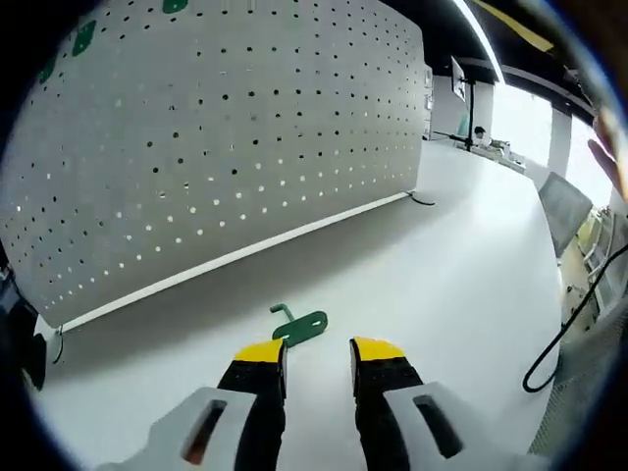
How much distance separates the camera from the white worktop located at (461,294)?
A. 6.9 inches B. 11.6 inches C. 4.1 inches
A

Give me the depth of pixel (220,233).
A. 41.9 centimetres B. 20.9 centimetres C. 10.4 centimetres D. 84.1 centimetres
B

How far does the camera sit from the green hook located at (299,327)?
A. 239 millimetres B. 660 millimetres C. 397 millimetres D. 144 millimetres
D

